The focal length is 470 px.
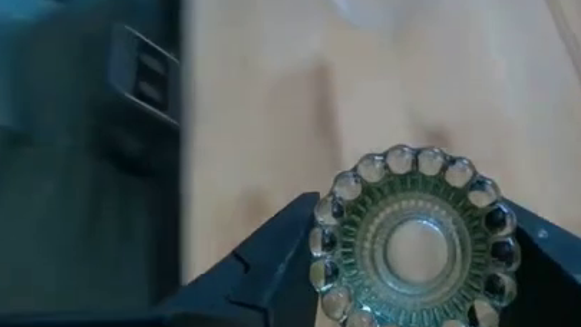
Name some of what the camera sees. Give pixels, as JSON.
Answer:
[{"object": "clear-glass holder", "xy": [416, 253]}]

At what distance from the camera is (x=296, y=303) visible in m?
0.077

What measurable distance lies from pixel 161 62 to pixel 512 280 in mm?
240

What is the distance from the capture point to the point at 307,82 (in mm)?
272

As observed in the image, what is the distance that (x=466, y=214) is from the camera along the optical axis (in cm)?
8.0

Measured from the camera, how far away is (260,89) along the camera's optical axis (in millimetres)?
284

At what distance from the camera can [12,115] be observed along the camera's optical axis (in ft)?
1.642

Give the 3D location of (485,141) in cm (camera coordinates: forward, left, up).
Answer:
(21.9, -9.7, 1.1)

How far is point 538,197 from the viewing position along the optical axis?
0.661 feet

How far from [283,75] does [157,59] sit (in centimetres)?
7.1

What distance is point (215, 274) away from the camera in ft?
0.229

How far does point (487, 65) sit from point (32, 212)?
426 millimetres

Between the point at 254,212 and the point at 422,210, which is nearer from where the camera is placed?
the point at 422,210

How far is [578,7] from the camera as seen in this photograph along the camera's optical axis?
0.218 m

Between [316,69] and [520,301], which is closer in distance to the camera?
[520,301]

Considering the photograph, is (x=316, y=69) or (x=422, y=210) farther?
(x=316, y=69)

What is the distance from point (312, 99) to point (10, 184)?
0.347m

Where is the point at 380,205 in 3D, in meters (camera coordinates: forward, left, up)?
(0.085, -0.017, -0.008)
